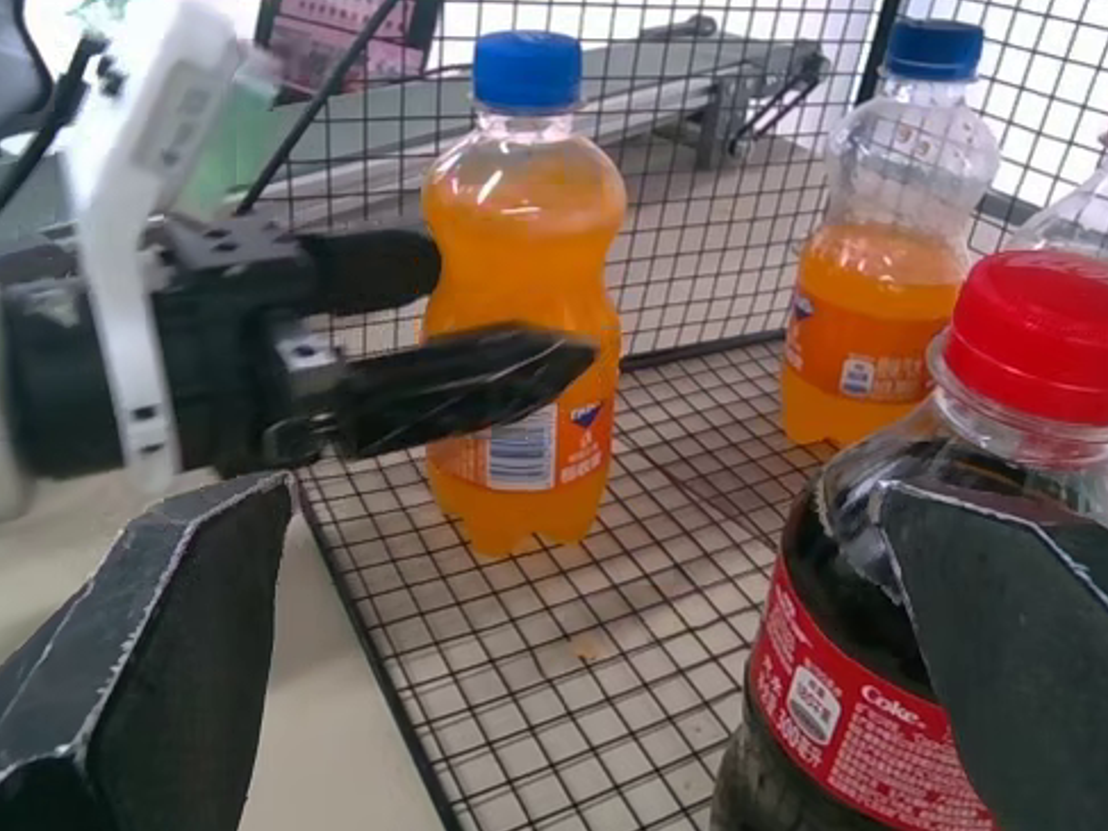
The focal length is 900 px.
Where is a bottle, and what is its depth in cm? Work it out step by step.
Location: (908, 158)
Edges: (824, 219), (967, 254)
Span in the image = sqrt((967 - 824)^2 + (254 - 219)^2) = 147 px
Real span: about 5.1 cm
Depth = focal length * real span / span in the image = 900 * 5.1 / 147 = 31.2 cm
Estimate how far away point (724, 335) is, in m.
0.445
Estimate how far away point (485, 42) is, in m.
0.245
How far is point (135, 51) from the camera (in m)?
0.182
